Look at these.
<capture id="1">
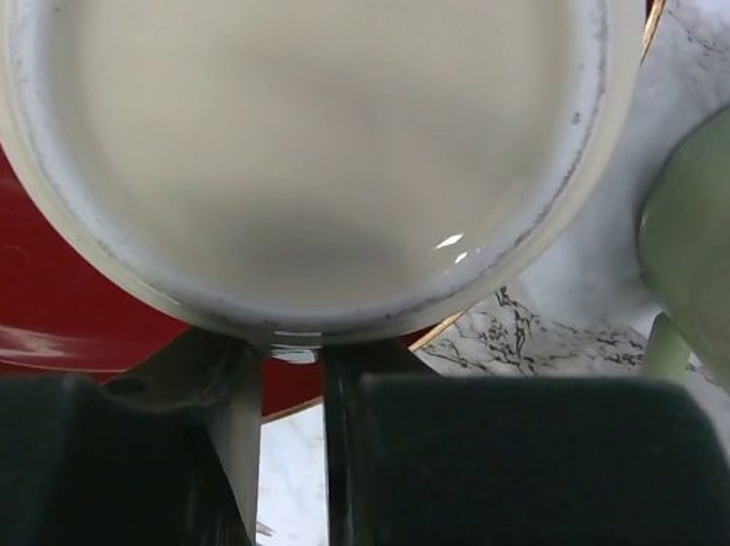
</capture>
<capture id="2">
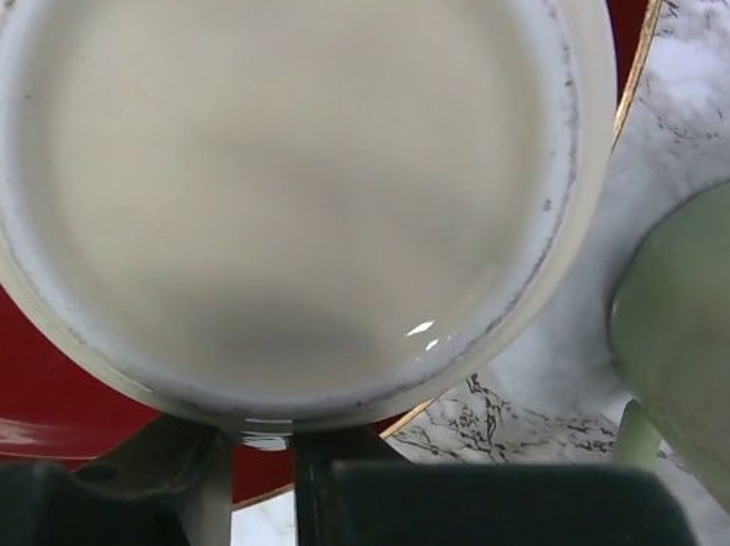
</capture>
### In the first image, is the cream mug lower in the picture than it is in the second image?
No

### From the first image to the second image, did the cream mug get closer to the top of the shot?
No

